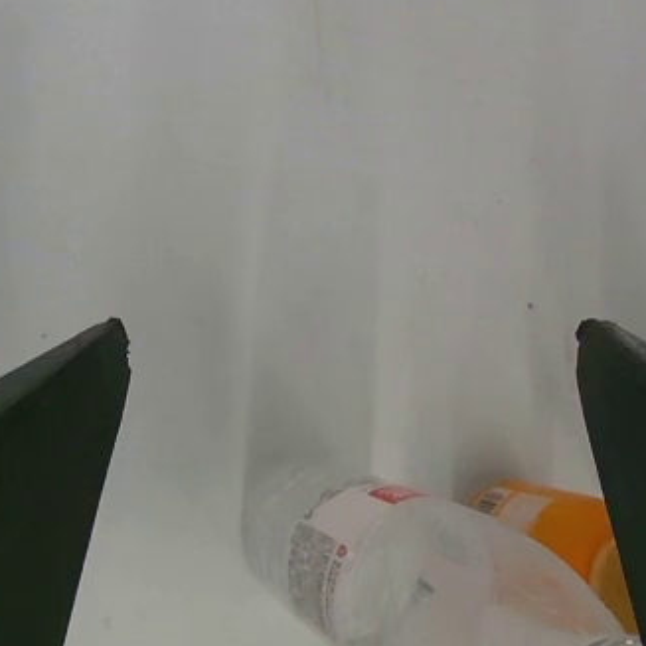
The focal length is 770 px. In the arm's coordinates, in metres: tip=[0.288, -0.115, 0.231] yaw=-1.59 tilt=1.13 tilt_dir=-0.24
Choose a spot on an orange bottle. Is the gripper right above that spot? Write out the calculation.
Orange bottle: pixel (564, 522)
Where the gripper would land: (151, 371)
Offset right in the image: about 0.170 m
Offset up in the image: about -0.069 m
Image right, in the arm's axes = (cos(yaw), sin(yaw)) = (cos(-1.59), sin(-1.59)) = (-0.019, -1.000)
Image up, in the arm's axes = (-sin(yaw), cos(yaw)) = (1.000, -0.019)
Move = offset right * image right + offset up * image up = 0.170 * (-0.019, -1.000) + (-0.069) * (1.000, -0.019) = (-0.072, -0.169) m
Target = tip + move = (0.288, -0.115) + (-0.072, -0.169) = (0.216, -0.284) m
Distance to move = sqrt((-0.072)^2 + (-0.169)^2) = 0.184 m
Lined up (within 0.02 m)? 0.184 >= 0.02, so no
